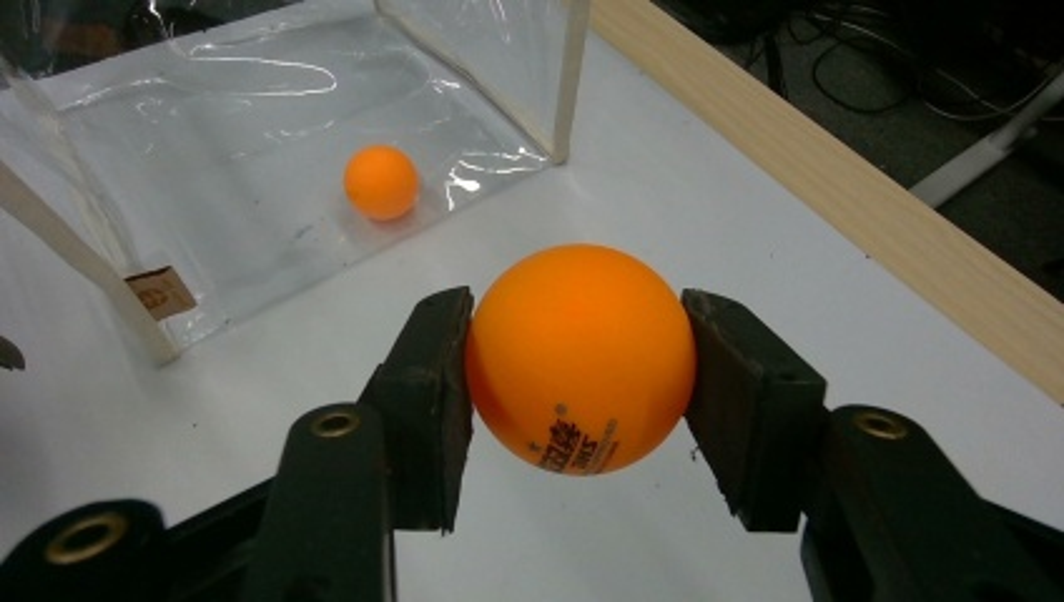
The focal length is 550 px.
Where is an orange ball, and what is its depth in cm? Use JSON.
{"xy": [382, 171], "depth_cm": 28.9}
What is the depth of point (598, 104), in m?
0.378
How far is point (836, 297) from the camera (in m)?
0.307
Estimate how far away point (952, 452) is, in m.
0.264
